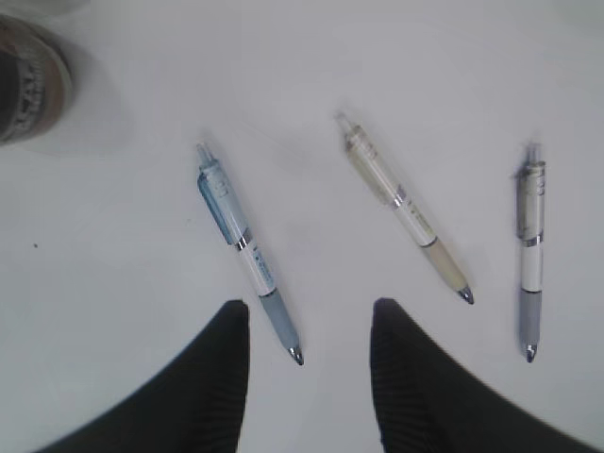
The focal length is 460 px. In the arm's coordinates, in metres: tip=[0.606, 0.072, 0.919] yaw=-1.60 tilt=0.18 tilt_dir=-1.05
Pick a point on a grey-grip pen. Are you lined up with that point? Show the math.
Grey-grip pen: at (214, 186)
Spot straight below the gripper: (268, 194)
Error right in the picture: about -0.030 m
Error up in the picture: about 0.007 m
Picture right, in the arm's axes = (cos(yaw), sin(yaw)) = (cos(-1.60), sin(-1.60)) = (-0.029, -1.000)
Picture up, in the arm's axes = (-sin(yaw), cos(yaw)) = (1.000, -0.029)
Move = error right * picture right + error up * picture up = -0.030 * (-0.029, -1.000) + 0.007 * (1.000, -0.029) = (0.008, 0.030) m
New position = tip + move = (0.606, 0.072) + (0.008, 0.030) = (0.614, 0.102) m
Distance to move = sqrt(0.008^2 + 0.030^2) = 0.031 m
Lined up (within 0.02 m)? 0.031 >= 0.02, so no
